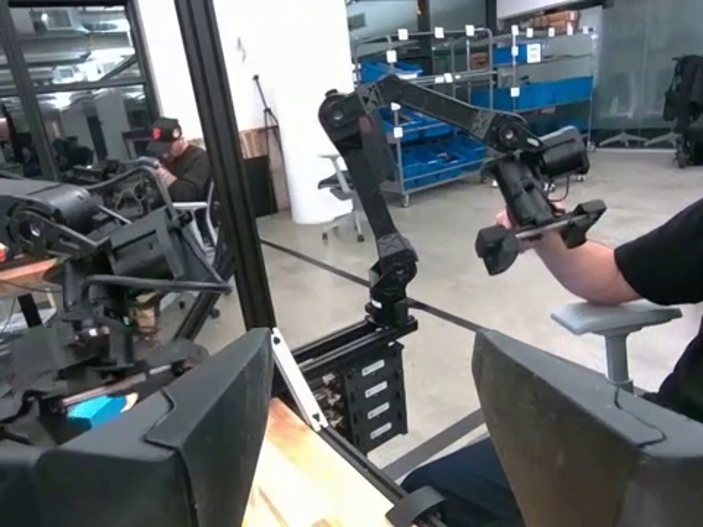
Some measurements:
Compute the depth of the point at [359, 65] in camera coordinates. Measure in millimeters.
About 4737 mm from the camera.
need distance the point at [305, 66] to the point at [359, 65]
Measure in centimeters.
The distance is about 75.9 cm.
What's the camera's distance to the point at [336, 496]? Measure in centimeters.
Approximately 51.0 cm.
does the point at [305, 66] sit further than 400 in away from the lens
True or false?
false
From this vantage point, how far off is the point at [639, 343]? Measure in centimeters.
Somewhere near 218.5 cm.
